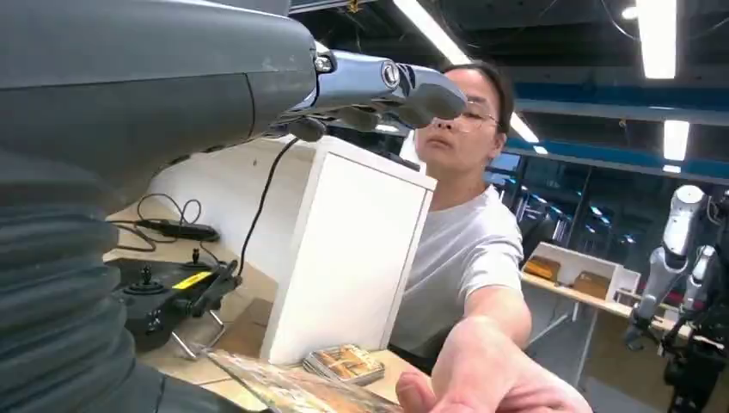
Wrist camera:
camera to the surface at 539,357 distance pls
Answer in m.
~2.516 m.

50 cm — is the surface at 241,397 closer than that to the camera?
Yes.

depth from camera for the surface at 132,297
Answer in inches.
~13.4 in.

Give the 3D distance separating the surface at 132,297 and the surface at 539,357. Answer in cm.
~274.9 cm.

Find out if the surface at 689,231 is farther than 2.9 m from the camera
No.

